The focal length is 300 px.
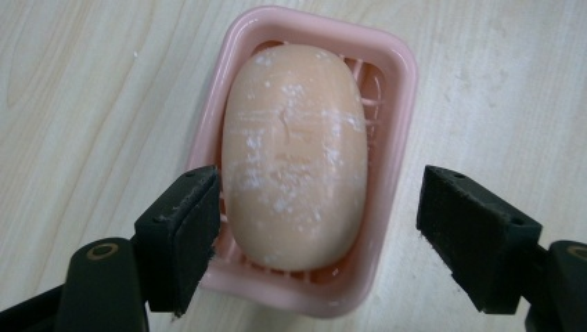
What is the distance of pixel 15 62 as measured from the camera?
162 mm

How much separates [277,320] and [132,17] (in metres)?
0.18

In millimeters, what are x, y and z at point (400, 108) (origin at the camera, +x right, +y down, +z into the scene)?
(44, -24, 124)

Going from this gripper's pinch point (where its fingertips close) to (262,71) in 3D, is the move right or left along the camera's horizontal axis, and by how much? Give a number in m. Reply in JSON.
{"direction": "left", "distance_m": 0.022}

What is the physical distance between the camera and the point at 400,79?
12.6 centimetres

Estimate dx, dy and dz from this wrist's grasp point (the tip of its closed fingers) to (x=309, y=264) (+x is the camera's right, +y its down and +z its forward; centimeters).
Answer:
(-0.4, 3.0, 0.0)

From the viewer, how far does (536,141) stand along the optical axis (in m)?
0.16

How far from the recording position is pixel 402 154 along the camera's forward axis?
0.12 m

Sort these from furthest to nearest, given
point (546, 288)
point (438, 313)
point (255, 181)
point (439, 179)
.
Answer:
point (438, 313), point (255, 181), point (439, 179), point (546, 288)

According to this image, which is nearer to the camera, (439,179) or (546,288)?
(546,288)

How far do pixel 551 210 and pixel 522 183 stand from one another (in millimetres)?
20

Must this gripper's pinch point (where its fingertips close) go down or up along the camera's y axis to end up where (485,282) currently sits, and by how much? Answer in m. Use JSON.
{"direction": "down", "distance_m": 0.021}

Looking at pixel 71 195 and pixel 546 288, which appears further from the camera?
pixel 71 195

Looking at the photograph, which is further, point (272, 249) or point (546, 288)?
point (272, 249)

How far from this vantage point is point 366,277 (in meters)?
0.12

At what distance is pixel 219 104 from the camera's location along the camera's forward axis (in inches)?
5.05

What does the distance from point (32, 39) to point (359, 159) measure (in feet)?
0.61

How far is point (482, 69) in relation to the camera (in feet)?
0.52

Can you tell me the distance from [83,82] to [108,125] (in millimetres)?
28

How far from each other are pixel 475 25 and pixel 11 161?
0.26 m

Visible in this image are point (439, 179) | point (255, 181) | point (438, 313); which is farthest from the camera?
point (438, 313)

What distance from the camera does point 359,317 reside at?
14.8cm

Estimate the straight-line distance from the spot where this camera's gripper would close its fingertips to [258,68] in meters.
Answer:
0.05

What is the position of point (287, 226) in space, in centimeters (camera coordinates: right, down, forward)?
(-0.2, 2.1, 10.8)

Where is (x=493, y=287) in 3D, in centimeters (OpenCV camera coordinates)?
(4.7, 2.8, 7.0)

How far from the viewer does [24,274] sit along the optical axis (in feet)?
0.50

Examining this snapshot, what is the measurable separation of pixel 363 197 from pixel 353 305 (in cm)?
4.3
